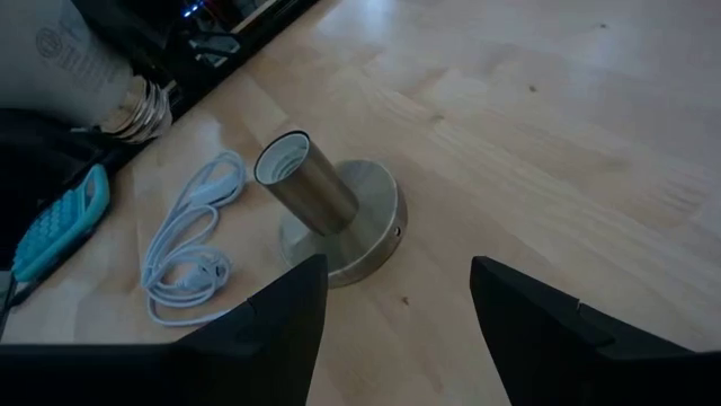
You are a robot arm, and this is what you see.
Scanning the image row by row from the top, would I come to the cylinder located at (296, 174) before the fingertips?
Yes.

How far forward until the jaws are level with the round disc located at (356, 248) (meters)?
Around 0.111 m forward.

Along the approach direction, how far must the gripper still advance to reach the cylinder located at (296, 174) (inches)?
The cylinder located at (296, 174) is 4.0 in ahead.

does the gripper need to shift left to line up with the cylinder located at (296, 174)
Yes

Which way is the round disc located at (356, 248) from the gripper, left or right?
Left!

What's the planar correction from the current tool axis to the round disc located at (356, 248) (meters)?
The gripper should go 0.015 m left and 0.051 m down.

